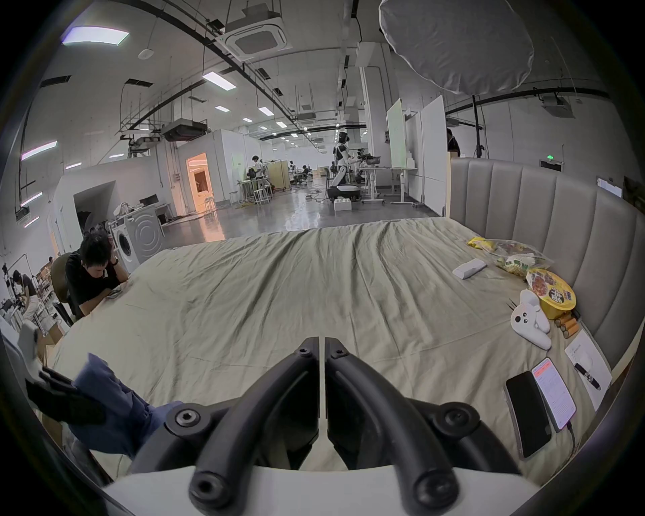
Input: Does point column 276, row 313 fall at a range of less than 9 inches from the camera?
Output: nope
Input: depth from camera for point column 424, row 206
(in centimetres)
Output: around 323.7 centimetres
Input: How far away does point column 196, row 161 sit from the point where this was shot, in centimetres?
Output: around 574.8 centimetres
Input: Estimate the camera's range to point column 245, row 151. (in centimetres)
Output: around 631.5 centimetres
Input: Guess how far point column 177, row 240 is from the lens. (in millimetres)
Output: around 3444 millimetres
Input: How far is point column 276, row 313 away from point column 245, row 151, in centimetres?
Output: around 782.9 centimetres
